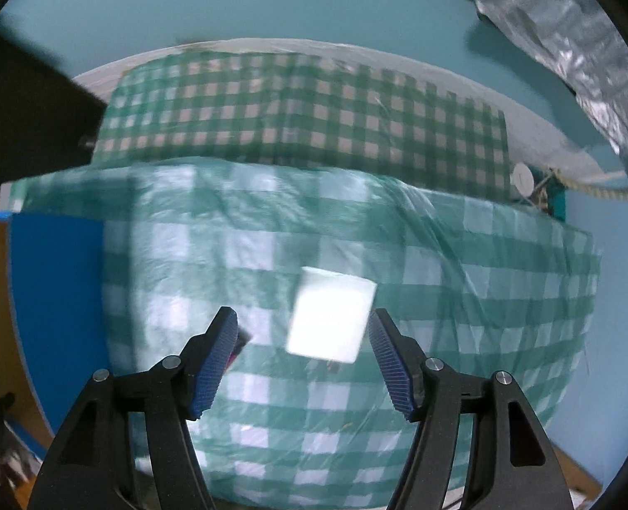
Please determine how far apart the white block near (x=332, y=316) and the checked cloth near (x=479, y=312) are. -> 0.143 m
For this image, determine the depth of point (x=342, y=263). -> 0.187 m
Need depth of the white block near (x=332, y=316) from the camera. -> 0.161 m
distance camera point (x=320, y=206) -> 0.183 m
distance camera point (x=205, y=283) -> 0.185 m
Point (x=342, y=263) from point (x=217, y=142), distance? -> 0.479 m
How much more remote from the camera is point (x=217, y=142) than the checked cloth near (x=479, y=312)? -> 0.316 m
